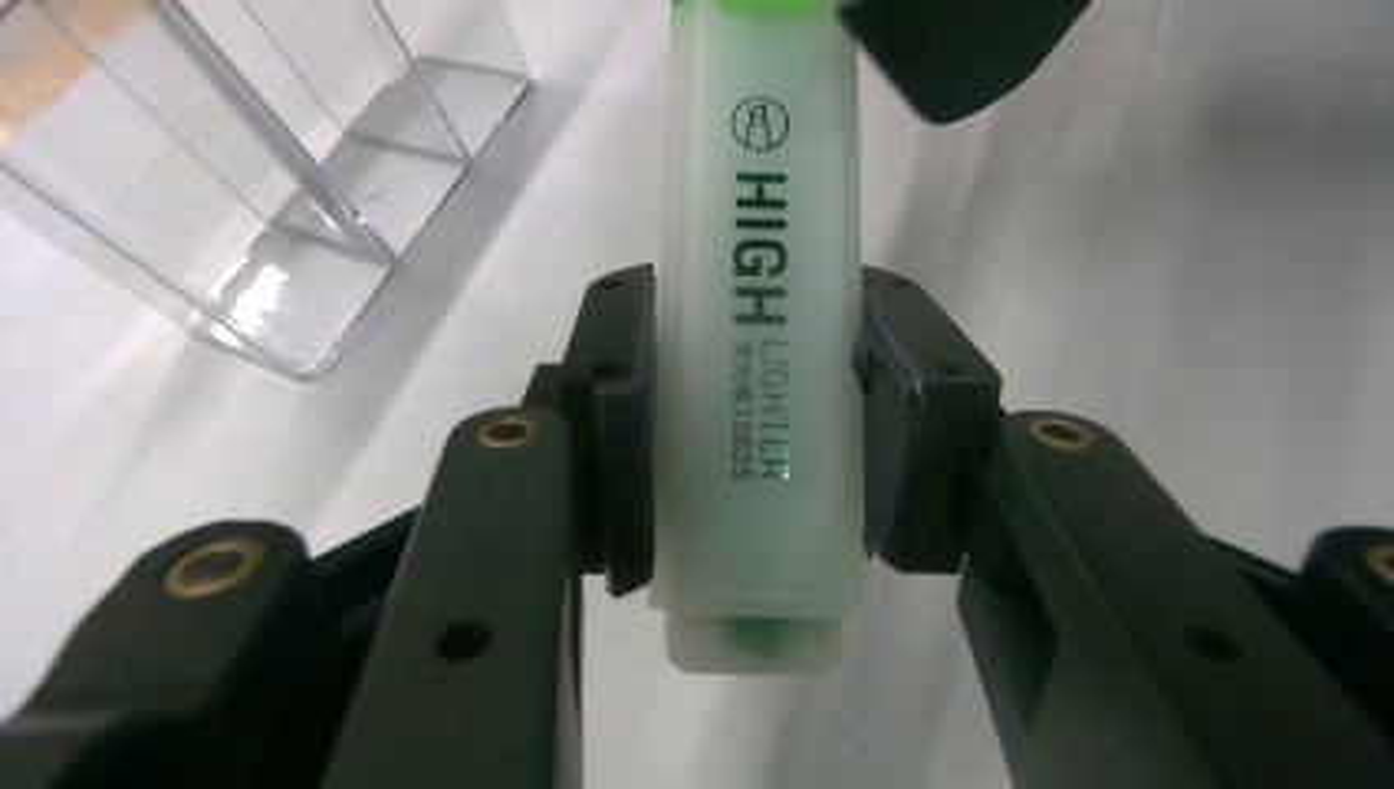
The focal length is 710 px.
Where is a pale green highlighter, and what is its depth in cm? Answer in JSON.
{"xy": [757, 580], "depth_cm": 8.7}
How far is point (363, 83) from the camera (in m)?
0.231
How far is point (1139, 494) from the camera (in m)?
0.067
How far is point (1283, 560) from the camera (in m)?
0.133
